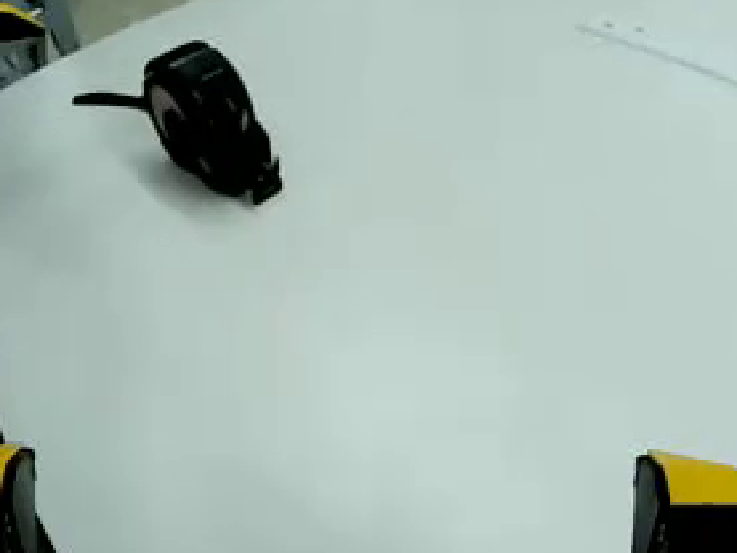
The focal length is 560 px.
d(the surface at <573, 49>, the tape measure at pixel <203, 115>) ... 30 cm
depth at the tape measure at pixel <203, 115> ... 33 cm
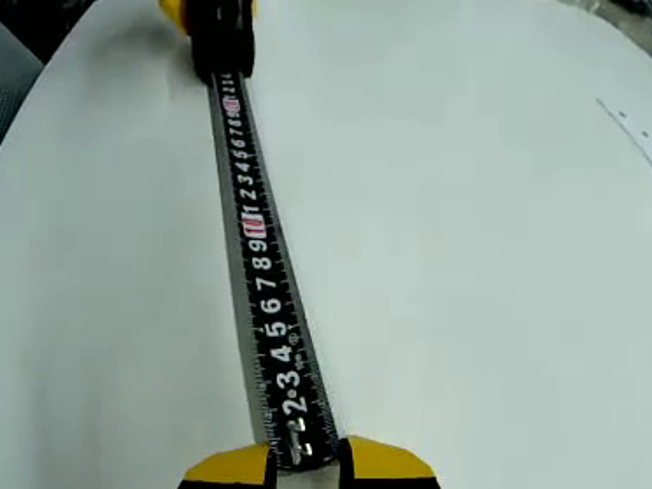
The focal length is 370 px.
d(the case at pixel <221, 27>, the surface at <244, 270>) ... 19 cm
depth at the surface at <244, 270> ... 16 cm
